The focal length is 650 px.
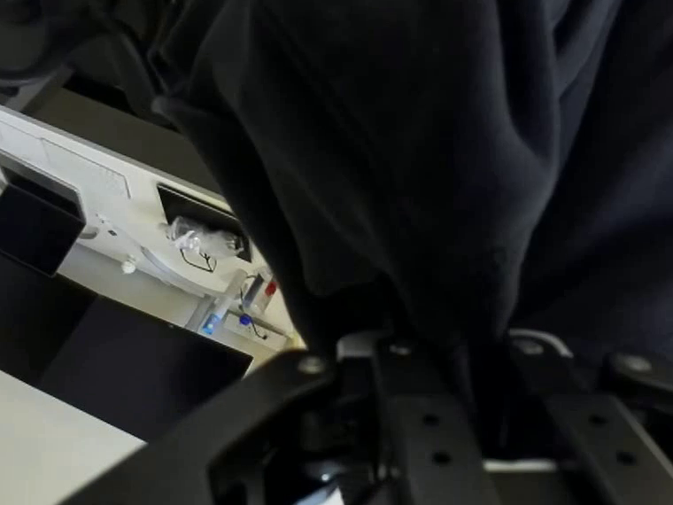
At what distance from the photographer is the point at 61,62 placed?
138.9 centimetres

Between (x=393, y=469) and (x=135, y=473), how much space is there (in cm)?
3.7

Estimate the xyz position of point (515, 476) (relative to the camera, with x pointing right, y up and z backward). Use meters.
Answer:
(0.026, -0.033, -0.097)

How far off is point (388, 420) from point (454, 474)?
0.015m

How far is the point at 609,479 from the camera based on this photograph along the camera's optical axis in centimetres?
8.6

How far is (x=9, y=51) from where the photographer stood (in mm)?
1348

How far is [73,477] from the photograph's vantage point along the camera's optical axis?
206.6cm

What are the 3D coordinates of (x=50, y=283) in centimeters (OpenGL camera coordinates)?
(-110.7, -12.2, -247.8)

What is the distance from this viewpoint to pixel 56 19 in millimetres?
1431

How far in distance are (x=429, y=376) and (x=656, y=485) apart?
4.2 cm

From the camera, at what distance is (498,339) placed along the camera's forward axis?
140mm

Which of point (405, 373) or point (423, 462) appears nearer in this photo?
point (423, 462)

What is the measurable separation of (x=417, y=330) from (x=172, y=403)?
216.9 centimetres

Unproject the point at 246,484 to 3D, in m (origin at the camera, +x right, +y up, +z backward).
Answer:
(-0.015, -0.038, -0.106)

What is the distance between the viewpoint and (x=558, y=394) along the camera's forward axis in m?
0.110

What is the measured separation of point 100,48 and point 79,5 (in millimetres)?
102

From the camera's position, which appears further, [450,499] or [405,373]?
[405,373]

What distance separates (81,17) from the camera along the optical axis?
1452mm

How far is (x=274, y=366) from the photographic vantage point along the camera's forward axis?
119 mm

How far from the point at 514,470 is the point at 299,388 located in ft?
0.125
